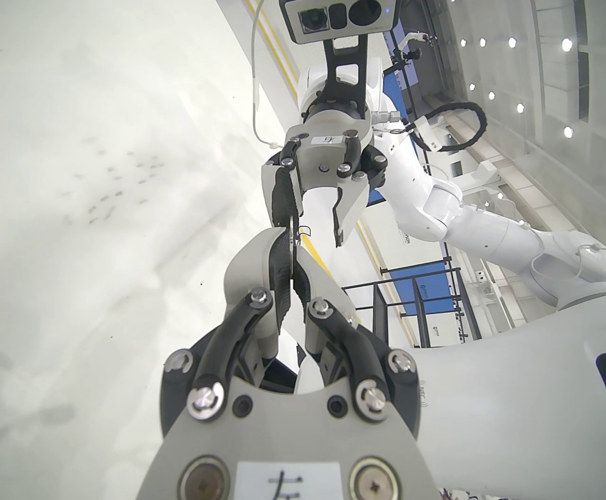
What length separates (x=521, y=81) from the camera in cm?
350.8

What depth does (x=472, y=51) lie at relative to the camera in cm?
415.7

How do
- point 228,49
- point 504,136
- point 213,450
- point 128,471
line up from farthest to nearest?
point 504,136, point 228,49, point 128,471, point 213,450

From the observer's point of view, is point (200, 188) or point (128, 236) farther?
point (200, 188)

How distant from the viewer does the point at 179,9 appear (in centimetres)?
32.2

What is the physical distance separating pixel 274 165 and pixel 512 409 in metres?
0.394

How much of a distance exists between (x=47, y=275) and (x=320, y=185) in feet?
0.722

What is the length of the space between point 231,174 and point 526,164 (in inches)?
241.55

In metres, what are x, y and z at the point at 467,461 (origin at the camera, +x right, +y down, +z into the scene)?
(0.222, 0.271, 0.260)

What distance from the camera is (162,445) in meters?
0.052

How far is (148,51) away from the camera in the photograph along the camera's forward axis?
0.860 feet

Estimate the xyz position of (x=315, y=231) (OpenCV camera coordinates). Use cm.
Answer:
(22.4, -18.9, 235.4)

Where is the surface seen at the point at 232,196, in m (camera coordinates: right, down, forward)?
(-0.096, -0.084, 0.353)

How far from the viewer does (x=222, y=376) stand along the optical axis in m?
0.065

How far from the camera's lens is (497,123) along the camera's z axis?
4.437 meters

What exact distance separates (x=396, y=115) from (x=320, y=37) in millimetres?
116

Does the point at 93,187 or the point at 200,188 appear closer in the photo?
the point at 93,187

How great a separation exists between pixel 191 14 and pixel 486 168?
578.8 cm

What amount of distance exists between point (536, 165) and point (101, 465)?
20.581 feet

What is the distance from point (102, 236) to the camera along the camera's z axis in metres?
0.190

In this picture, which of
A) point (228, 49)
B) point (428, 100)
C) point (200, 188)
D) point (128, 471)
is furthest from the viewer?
point (428, 100)

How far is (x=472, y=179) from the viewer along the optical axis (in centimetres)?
449.3

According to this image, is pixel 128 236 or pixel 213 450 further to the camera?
pixel 128 236
